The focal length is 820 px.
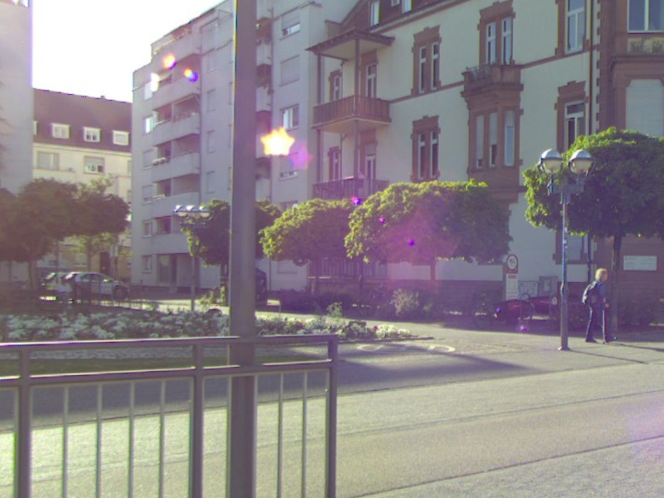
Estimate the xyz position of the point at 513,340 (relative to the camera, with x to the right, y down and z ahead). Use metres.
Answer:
(3.81, 1.84, 16.74)

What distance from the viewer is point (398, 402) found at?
920cm

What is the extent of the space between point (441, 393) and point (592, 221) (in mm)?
11895

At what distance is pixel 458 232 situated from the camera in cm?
2561

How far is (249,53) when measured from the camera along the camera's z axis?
13.3 feet

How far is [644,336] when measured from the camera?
18.1 metres

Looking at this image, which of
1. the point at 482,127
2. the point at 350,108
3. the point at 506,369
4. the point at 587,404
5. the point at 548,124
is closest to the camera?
the point at 587,404

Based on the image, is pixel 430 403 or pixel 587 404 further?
pixel 430 403

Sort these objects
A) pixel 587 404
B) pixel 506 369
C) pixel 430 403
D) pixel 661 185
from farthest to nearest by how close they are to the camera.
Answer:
pixel 661 185
pixel 506 369
pixel 430 403
pixel 587 404

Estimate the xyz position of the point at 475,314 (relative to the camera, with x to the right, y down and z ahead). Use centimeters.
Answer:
(486, 213, 2714)

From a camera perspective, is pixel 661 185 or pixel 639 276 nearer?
pixel 661 185

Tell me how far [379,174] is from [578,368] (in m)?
29.9

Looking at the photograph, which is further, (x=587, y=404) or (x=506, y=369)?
(x=506, y=369)

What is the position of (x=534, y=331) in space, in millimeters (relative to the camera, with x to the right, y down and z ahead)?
(4846, 1913, 19140)

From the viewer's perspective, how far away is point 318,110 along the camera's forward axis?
141 feet

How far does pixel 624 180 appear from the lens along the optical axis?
62.1 ft

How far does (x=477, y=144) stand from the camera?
114 feet

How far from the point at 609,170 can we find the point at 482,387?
35.4ft

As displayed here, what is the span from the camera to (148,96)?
231ft

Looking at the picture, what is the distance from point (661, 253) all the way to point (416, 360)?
60.4ft

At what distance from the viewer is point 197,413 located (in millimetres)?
9044

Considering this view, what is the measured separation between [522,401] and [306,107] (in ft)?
134

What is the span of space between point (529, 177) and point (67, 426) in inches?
579
